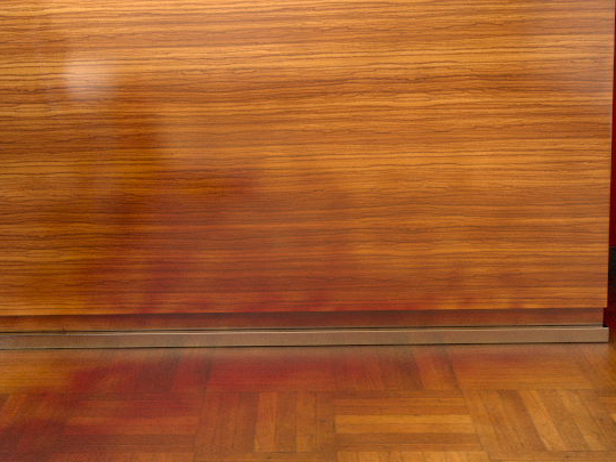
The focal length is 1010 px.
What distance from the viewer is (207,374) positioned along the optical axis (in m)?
2.19

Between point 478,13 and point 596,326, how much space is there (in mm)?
758

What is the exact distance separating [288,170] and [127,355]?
56 centimetres

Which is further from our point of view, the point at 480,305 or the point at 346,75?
the point at 480,305

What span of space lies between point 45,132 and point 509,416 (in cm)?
114

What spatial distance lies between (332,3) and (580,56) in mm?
537

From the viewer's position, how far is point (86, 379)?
2.18 meters

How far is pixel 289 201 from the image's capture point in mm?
2245

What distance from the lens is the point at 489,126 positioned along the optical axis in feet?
7.23

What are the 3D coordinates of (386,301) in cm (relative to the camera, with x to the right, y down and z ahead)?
(17, 16, 231)

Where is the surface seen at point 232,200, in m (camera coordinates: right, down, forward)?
(-0.17, -0.07, 2.24)

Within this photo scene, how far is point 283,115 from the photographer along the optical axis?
219cm

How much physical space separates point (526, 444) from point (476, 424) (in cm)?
11

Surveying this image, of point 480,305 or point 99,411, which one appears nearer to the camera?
point 99,411

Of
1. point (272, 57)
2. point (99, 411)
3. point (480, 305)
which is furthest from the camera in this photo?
point (480, 305)

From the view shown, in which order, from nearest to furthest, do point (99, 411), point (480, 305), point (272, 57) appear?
point (99, 411) < point (272, 57) < point (480, 305)

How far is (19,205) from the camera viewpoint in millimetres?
2243

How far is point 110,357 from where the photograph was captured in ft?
7.52

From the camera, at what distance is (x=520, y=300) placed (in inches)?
90.9

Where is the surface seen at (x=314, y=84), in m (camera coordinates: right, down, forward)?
(0.01, -0.32, 2.18)

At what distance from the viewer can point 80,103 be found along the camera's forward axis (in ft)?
7.16

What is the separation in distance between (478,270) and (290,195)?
45cm
